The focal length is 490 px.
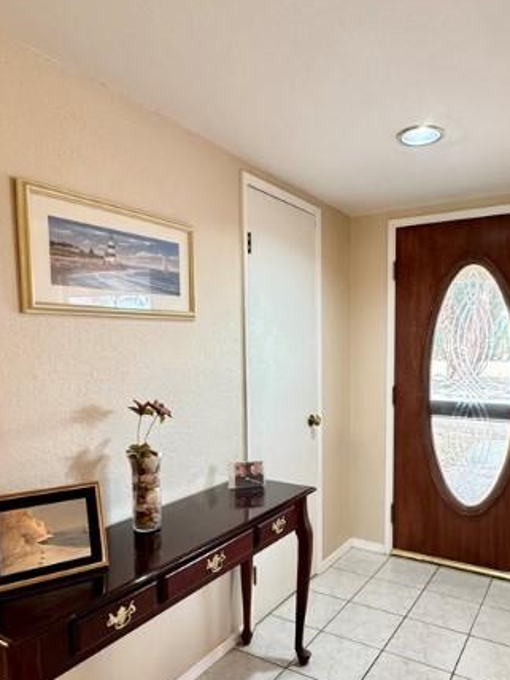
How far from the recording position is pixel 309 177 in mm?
2552

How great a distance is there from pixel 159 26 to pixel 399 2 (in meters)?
0.63

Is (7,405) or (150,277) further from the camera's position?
(150,277)

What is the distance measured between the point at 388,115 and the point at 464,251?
123 centimetres

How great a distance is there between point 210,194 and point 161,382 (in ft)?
2.71

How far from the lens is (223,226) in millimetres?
2227

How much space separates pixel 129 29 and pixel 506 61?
3.55ft

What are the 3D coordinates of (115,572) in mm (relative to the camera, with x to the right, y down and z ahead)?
(-378, 651, 1365)

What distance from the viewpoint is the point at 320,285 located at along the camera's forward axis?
287cm

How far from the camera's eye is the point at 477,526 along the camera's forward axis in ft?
8.92

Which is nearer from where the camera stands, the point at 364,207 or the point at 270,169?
the point at 270,169

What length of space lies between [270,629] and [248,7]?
2.47 meters

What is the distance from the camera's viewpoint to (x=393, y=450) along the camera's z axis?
304 centimetres

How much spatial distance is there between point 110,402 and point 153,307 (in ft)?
1.26

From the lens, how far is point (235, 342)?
227 centimetres

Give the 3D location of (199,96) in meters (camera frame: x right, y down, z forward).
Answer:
(-0.17, -0.82, 1.81)

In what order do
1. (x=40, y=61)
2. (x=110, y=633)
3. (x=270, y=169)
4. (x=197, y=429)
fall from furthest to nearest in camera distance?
(x=270, y=169) → (x=197, y=429) → (x=40, y=61) → (x=110, y=633)

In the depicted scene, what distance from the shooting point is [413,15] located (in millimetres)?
1309

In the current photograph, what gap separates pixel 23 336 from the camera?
1516mm

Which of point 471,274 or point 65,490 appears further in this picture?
point 471,274

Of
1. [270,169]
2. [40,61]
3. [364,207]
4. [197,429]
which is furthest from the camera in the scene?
[364,207]

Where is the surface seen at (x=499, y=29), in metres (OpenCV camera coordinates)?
(0.67, -0.83, 1.33)

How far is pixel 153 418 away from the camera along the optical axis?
6.14ft
